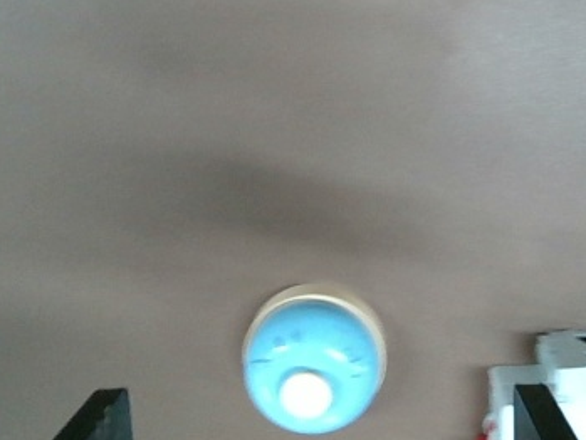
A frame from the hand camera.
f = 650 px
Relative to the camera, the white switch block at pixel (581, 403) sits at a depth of 268 millimeters.
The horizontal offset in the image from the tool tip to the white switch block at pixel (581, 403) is 102 millimeters to the right.
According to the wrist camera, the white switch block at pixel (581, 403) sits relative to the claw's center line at 53 millimeters down.
